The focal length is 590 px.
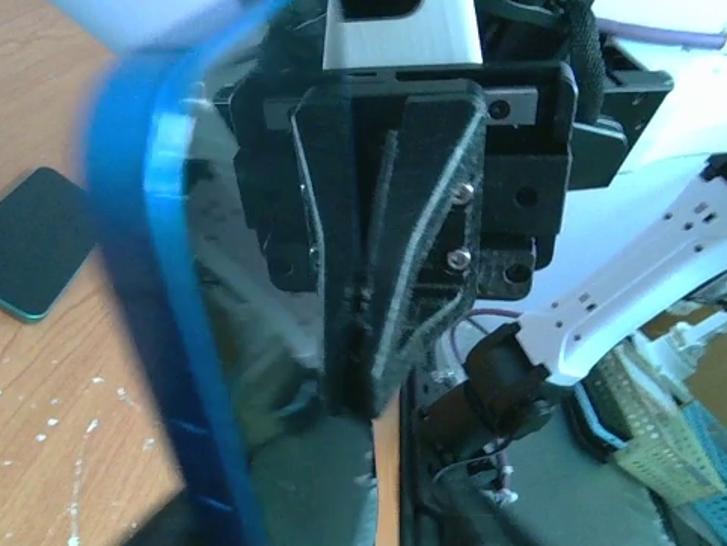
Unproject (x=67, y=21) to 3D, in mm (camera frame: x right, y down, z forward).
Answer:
(-333, -283, 649)

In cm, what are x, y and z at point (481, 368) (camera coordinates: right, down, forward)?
(10.9, 8.9, 55.4)

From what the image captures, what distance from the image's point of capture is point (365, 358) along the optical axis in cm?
11.7

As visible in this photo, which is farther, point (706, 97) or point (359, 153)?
point (706, 97)

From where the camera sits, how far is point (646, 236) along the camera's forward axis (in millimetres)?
479

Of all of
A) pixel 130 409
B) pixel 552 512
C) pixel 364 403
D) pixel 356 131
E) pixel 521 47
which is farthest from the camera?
pixel 552 512

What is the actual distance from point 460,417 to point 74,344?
0.355 m

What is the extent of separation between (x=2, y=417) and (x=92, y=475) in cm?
6.0

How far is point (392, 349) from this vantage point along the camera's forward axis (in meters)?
0.123

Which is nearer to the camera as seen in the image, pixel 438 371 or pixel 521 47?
pixel 521 47

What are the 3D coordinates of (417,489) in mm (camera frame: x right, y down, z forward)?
(47, 193, 521)

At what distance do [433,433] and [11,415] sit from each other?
387 millimetres

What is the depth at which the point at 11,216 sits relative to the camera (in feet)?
1.313

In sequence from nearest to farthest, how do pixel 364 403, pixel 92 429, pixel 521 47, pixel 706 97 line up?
pixel 364 403 → pixel 521 47 → pixel 706 97 → pixel 92 429

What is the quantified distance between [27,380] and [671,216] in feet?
1.533

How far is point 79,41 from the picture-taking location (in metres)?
0.640

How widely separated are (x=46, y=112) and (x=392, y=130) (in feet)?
1.582

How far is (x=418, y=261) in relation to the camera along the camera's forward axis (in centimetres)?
13.1

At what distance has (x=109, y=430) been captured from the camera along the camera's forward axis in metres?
0.352

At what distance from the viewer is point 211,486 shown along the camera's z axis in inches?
2.42

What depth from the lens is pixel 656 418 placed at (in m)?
1.015

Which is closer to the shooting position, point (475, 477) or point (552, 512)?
point (475, 477)

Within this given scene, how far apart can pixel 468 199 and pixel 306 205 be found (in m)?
0.045
